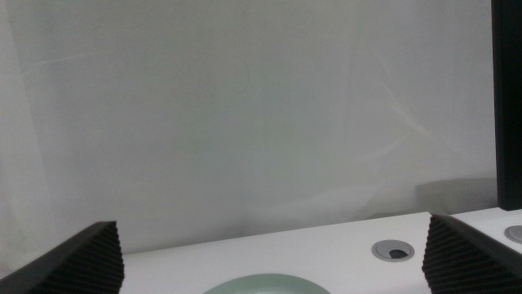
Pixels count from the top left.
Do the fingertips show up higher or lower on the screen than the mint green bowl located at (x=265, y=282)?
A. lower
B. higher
B
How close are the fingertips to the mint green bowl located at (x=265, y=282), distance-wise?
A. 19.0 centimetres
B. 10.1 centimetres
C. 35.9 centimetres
C
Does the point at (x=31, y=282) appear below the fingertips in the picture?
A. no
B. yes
B
